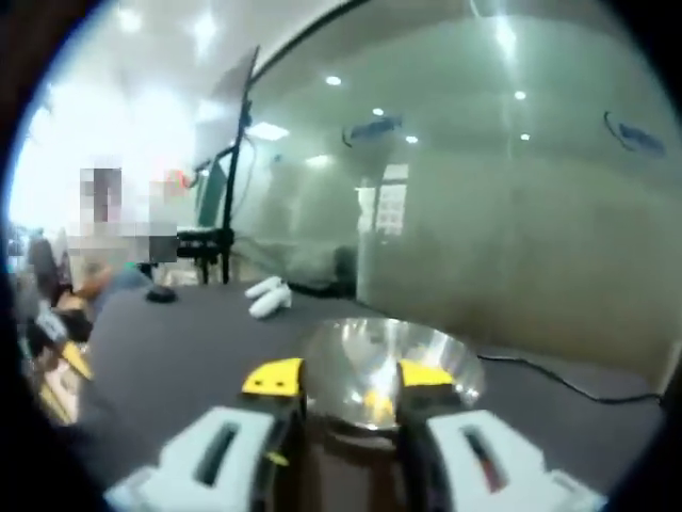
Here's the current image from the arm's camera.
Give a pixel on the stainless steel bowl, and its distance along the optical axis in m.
386,361, 0.252 metres
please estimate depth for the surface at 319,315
0.521 metres
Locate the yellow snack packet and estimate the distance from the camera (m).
I can't spot any yellow snack packet.
